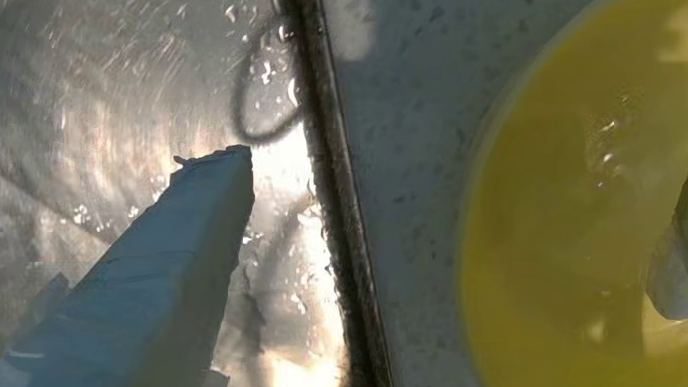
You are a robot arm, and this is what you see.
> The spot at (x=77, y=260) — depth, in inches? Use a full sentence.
The depth of the spot at (x=77, y=260) is 15.9 in.
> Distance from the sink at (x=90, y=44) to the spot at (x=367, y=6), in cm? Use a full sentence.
The spot at (x=367, y=6) and the sink at (x=90, y=44) sit about 26.8 cm from each other.
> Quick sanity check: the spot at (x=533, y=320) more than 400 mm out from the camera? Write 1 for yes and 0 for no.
0
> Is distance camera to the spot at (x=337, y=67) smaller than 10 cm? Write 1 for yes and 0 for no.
0
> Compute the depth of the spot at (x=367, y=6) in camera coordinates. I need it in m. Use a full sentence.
Relative to the camera, the spot at (x=367, y=6) sits at a depth of 0.158 m.
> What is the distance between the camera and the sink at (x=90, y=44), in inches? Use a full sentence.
The depth of the sink at (x=90, y=44) is 14.7 in.
